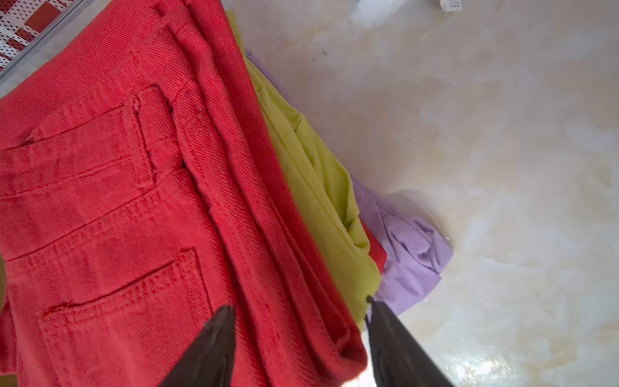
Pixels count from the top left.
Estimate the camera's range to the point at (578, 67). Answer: Approx. 6.7 in
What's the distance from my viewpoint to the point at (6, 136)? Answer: Approx. 7.4 in
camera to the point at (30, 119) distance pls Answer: Approx. 7.2 in
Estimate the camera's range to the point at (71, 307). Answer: Approx. 6.3 in
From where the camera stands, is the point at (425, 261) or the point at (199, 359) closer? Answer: The point at (199, 359)
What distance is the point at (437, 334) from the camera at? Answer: Approx. 7.6 in
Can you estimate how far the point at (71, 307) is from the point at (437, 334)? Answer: Approx. 9.7 in
